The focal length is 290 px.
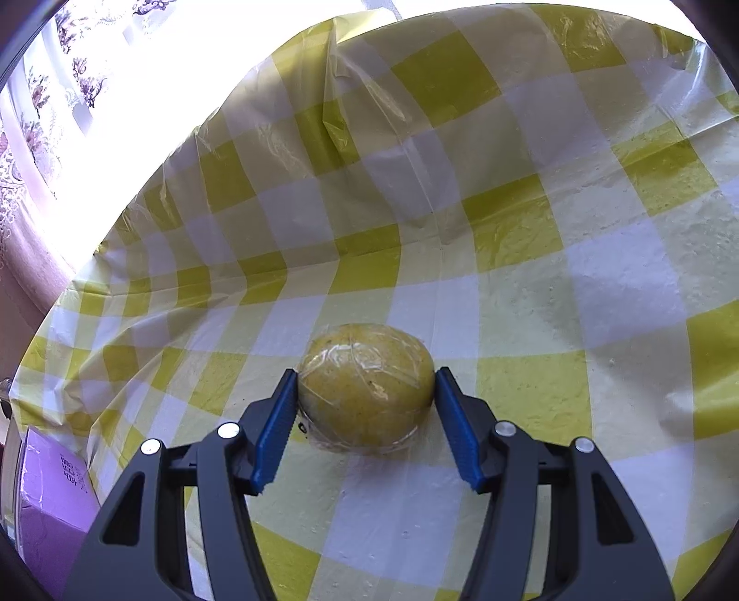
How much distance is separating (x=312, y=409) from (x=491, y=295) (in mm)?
114

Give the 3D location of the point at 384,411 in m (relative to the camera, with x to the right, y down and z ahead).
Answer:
(0.006, 0.039, 0.099)

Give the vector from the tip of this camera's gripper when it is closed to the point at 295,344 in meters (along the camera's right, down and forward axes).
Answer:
(-0.053, -0.008, 0.069)

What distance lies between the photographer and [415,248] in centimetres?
20.5

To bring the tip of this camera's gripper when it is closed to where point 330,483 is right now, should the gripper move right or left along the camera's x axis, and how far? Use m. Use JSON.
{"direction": "left", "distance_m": 0.020}

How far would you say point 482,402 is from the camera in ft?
0.296

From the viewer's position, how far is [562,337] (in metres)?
0.117

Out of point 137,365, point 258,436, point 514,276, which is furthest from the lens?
point 137,365

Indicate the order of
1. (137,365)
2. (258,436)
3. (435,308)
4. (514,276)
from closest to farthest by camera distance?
(258,436), (514,276), (435,308), (137,365)

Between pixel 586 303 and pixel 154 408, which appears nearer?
pixel 586 303

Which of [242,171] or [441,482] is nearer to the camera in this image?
[441,482]

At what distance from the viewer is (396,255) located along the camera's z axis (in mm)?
213

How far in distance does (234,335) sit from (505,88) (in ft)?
0.951

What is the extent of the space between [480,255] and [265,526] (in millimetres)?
205

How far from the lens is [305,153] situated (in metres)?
0.199

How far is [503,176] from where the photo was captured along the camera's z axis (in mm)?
157

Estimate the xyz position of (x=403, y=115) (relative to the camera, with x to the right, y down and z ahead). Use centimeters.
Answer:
(2.5, -13.1, 16.5)

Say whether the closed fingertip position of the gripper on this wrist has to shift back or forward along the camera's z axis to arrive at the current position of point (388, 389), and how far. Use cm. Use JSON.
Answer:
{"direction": "back", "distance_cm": 2.9}

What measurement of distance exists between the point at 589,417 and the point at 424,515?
0.272 ft

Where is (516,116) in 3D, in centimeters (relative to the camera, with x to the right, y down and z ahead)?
(9.3, -11.8, 13.3)

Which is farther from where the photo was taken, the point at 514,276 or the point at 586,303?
the point at 514,276

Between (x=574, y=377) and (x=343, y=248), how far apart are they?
0.195m

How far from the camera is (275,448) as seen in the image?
0.083 m

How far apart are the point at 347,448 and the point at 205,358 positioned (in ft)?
0.656

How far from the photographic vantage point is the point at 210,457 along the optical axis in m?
0.062

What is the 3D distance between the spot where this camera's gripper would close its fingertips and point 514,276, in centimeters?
10.0

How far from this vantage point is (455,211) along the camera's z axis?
0.184 metres
